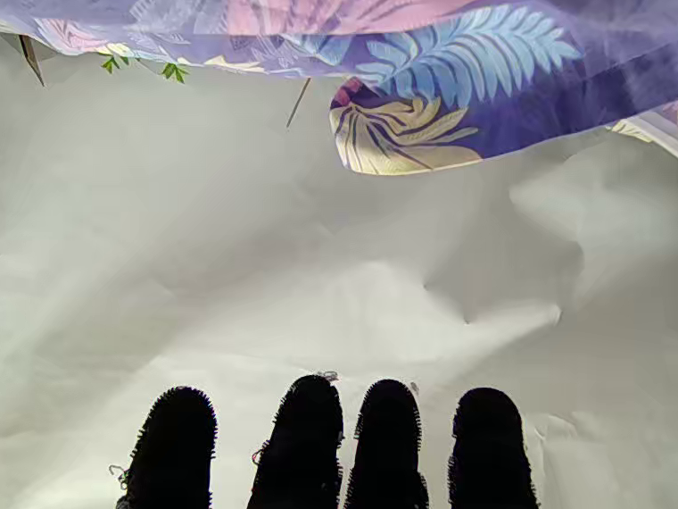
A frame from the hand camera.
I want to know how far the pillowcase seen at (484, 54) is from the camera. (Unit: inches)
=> 8.3
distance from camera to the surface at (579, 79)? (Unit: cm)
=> 20.1
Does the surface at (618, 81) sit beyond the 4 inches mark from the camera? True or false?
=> true
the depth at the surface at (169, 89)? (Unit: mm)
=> 619
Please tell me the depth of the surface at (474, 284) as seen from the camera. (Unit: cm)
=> 78.9
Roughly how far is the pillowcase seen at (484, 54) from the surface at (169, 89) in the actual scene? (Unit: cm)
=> 50.1
